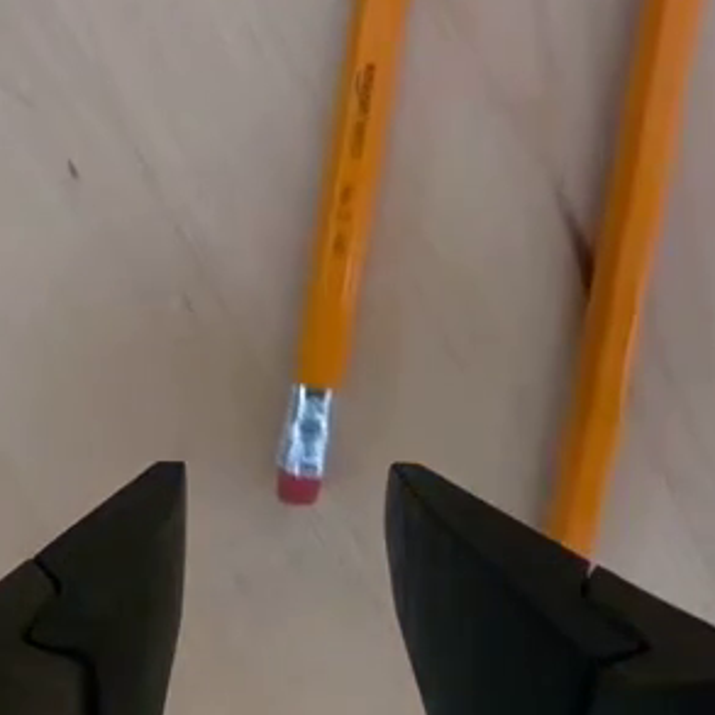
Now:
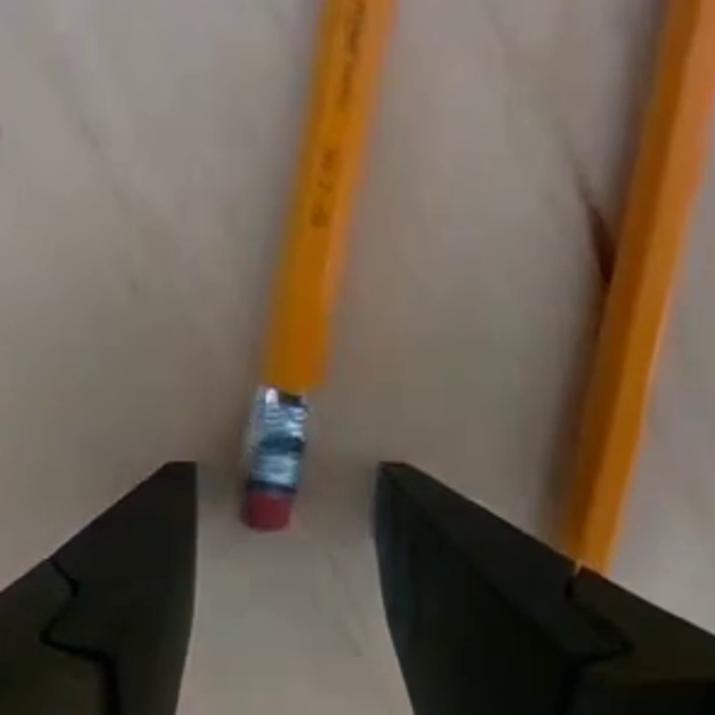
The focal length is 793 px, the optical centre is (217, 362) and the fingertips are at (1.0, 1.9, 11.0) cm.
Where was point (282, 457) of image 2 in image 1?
[312, 442]
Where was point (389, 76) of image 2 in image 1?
[396, 128]
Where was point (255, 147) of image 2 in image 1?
[285, 187]
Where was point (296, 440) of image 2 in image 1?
[322, 428]
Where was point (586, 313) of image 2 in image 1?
[570, 315]
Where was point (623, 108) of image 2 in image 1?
[598, 142]
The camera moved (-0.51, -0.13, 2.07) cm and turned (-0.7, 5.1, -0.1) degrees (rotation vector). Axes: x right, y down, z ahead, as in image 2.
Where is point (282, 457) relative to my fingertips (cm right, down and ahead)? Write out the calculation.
Match in image 1: (312, 442)
Lens distortion: small
With the camera's turn undone = (312, 442) rotated by (0.7, -5.1, 0.1) degrees = (241, 432)
Disparity in x = 241 - 282 = -41 px
Pixels from centre = 241 - 217 = 24 px
Depth = (focal length · move right - pixels from centre · move ahead) / disparity = (793 · (-0.51) - 24 · 2.07) / (-41) = (-404.43 - 49.68) / (-41) = -454.11 / (-41) = 11.1 cm
Right of the camera = (x - centre x) · depth / focal length = (282 - 217) · 11.1 / 793 = 0.9 cm
Down from the camera = (y - centre y) · depth / focal length = (457 - 362) · 11.1 / 793 = 1.3 cm
Offset = (right, down, depth) - fingertips = (0.9, 1.3, 11.1) - (1.0, 1.9, 11.0) = (-0.1, -0.6, 0.1) cm
If I closed now, would that point be between the fingertips? yes
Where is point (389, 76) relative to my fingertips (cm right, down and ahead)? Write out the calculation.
Match in image 1: (396, 128)
Lens distortion: small
With the camera's turn undone = (396, 128) rotated by (0.7, -5.1, 0.1) degrees = (324, 121)
Disparity in x = 324 - 389 = -65 px
Pixels from centre = 324 - 217 = 107 px
Depth = (focal length · move right - pixels from centre · move ahead) / disparity = (793 · (-0.51) - 107 · 2.07) / (-65) = (-404.43 - 221.49) / (-65) = -625.92 / (-65) = 9.6 cm
Right of the camera = (x - centre x) · depth / focal length = (389 - 217) · 9.6 / 793 = 2.1 cm
Down from the camera = (y - centre y) · depth / focal length = (76 - 362) · 9.6 / 793 = -3.5 cm
Offset = (right, down, depth) - fingertips = (2.1, -3.5, 9.6) - (1.0, 1.9, 11.0) = (1.1, -5.4, -1.4) cm
If I closed now, would that point be between the fingertips? no
